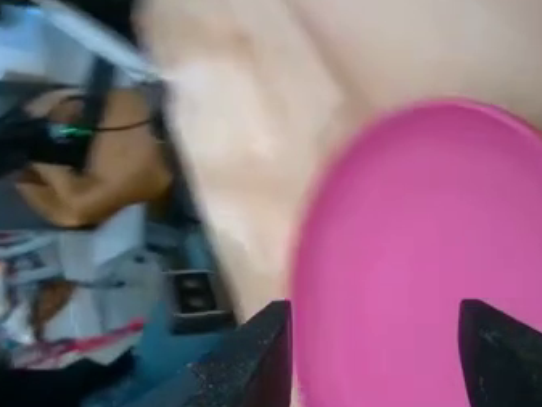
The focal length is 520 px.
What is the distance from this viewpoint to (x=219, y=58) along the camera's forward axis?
481 millimetres

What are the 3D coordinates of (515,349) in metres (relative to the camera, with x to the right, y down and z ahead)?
(0.038, 0.023, 0.076)

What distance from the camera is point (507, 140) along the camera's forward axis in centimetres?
20.4

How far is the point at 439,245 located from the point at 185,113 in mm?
355

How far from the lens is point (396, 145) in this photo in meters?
0.25

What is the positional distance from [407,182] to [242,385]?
203 millimetres

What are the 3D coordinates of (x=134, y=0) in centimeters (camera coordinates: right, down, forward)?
(-16.8, -25.3, 68.7)

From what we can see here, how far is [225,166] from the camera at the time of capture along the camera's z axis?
0.46 m

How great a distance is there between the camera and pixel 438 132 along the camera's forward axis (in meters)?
0.23

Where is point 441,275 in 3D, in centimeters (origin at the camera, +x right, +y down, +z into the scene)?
(8.2, 3.5, 23.9)

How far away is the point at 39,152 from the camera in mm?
809

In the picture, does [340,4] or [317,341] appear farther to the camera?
[340,4]

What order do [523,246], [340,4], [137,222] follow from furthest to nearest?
[137,222], [340,4], [523,246]

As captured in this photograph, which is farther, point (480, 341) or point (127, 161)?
point (127, 161)

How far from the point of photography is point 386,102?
0.29 metres

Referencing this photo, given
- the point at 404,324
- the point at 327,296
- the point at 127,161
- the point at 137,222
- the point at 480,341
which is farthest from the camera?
the point at 127,161

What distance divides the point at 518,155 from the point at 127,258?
1.01m

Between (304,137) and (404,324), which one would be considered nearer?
(404,324)

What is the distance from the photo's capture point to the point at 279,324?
91mm

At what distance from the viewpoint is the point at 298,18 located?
0.38m

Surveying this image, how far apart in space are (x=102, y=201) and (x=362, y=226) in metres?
1.00

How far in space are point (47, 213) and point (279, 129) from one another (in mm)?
1014

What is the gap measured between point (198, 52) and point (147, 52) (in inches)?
5.97
